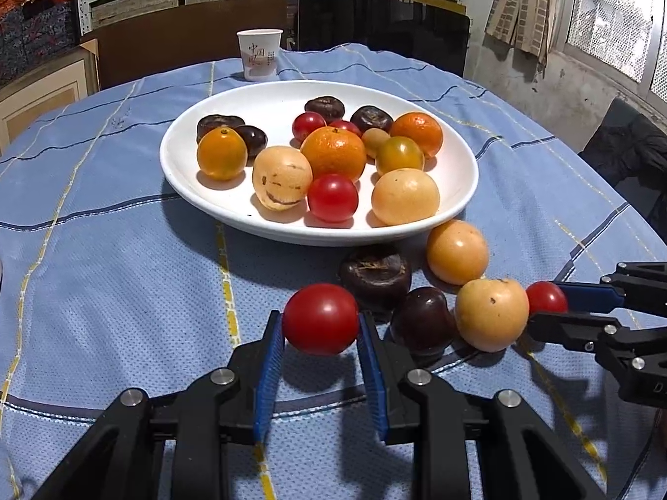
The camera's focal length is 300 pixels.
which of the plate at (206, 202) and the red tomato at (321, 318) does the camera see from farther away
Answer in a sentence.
Of the plate at (206, 202) and the red tomato at (321, 318), the more remote from the camera is the plate.
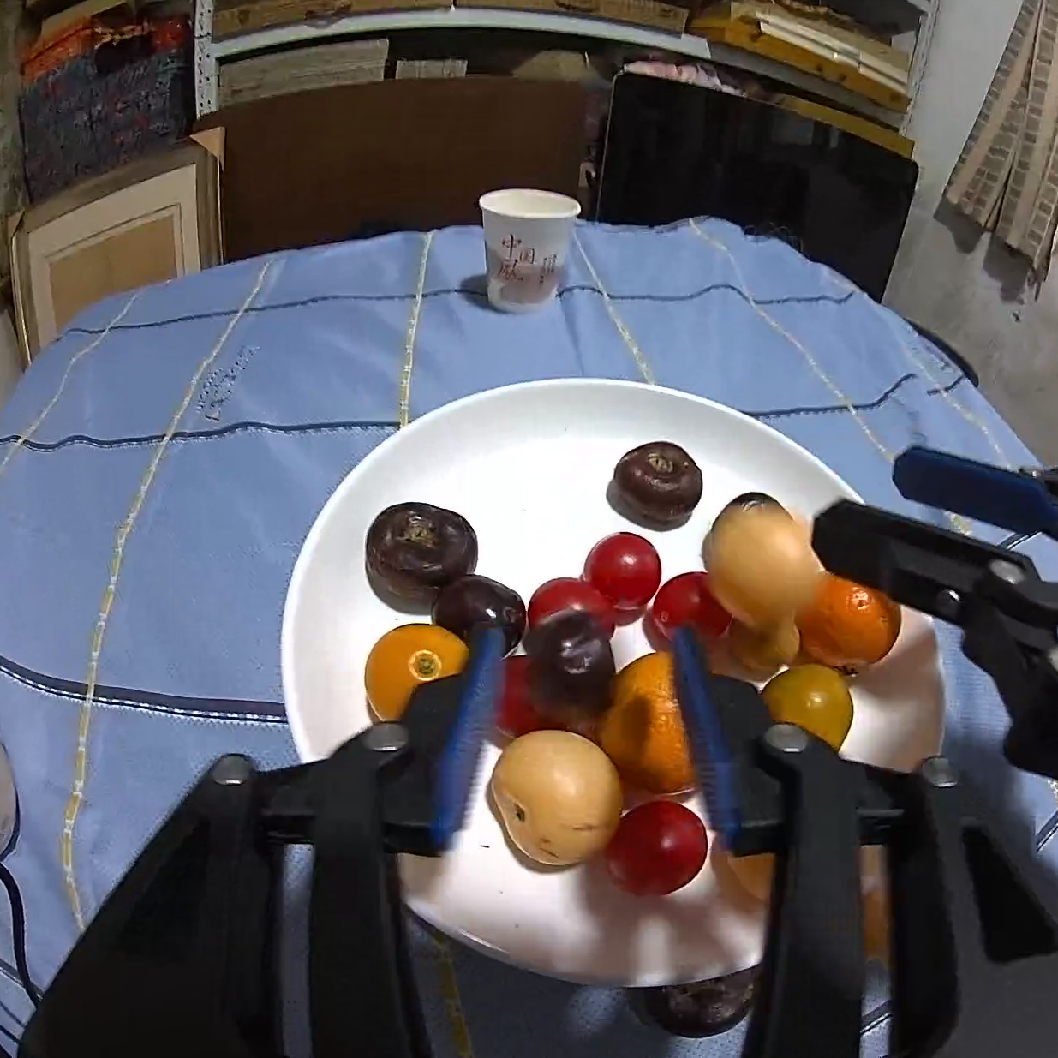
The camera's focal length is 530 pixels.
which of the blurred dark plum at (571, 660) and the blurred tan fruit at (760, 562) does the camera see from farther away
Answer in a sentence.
Of the blurred dark plum at (571, 660) and the blurred tan fruit at (760, 562), the more remote from the camera is the blurred tan fruit.
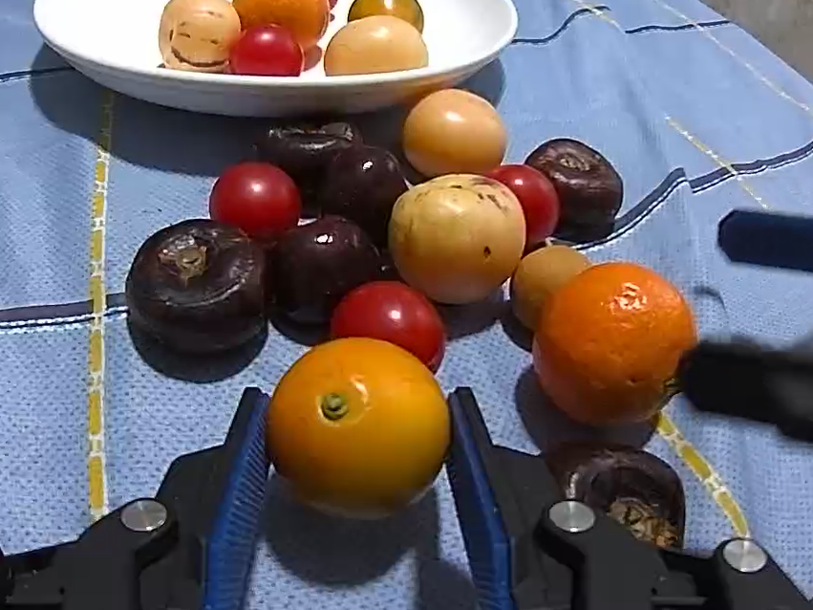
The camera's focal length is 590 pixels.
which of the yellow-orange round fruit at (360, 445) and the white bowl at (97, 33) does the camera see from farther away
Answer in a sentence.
Of the yellow-orange round fruit at (360, 445) and the white bowl at (97, 33), the more remote from the camera is the white bowl.
